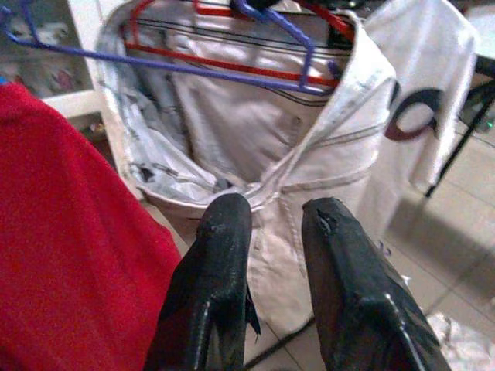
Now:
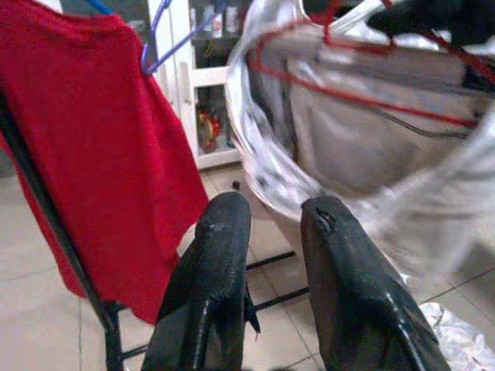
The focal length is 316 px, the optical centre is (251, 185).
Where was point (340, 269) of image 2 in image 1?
on the gripper
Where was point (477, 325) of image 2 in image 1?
[481, 328]
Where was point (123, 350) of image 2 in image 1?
out of view
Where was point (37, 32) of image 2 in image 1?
out of view
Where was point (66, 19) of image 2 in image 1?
out of view
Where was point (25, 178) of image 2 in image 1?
out of view
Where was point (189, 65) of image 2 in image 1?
hidden
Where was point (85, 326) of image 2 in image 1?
out of view
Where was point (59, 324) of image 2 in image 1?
out of view
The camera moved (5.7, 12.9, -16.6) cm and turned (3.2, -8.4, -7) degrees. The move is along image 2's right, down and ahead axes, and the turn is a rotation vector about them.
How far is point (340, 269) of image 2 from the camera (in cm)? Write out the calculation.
Same point in image 1: it moves with the camera, so can't triangulate
Depth by eye ≈ 6.5 cm
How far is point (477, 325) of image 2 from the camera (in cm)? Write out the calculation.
Same point in image 1: (481, 328)
Lens distortion: small
Corrected for the turn = (481, 328) rotated by (-3.2, 8.4, 7) degrees = (546, 405)
Parallax in y = 405 - 325 = 80 px
Pixels from centre = 405 - 185 = 220 px
Depth = (focal length × move down - pixels from centre × move ahead) / parallax = (316 × 12.9 - 220 × (-16.6)) / 80 = (4076.4 - (-3652)) / 80 = 7728.4 / 80 = 96.6 cm
